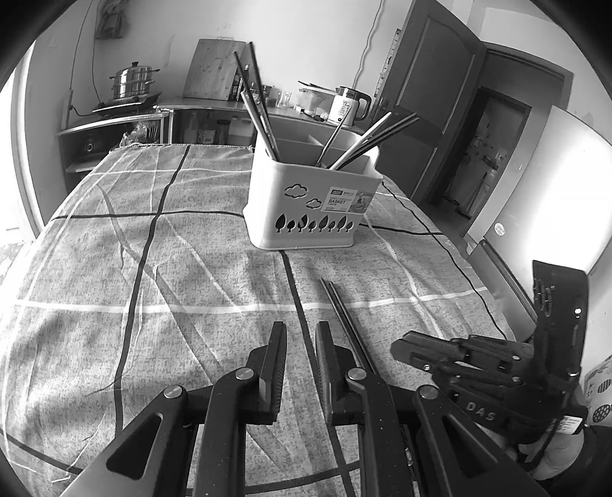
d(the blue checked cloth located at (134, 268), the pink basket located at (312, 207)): 212mm
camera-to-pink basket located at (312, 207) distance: 266mm
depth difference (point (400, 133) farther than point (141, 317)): 1144mm
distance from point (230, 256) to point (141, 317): 116mm
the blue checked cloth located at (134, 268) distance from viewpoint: 202mm
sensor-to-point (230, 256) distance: 249mm
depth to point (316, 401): 168mm
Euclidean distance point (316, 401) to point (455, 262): 379mm
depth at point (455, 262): 388mm
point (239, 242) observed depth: 278mm
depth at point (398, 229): 414mm
